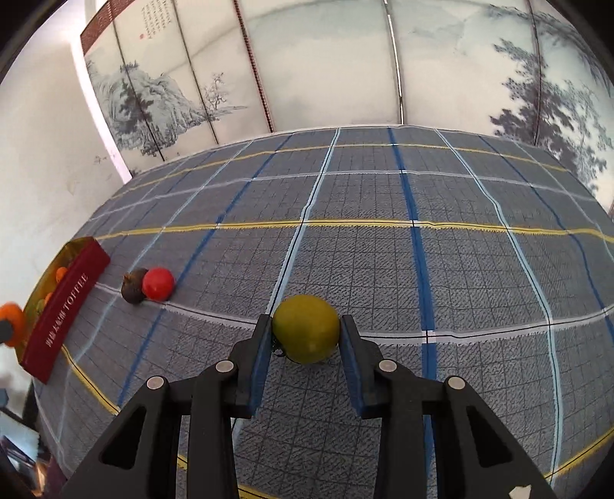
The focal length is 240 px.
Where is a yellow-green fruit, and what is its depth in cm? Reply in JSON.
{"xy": [306, 333], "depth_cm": 10.9}
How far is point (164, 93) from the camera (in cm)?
91.3
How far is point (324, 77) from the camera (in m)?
0.623
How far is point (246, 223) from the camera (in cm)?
24.5
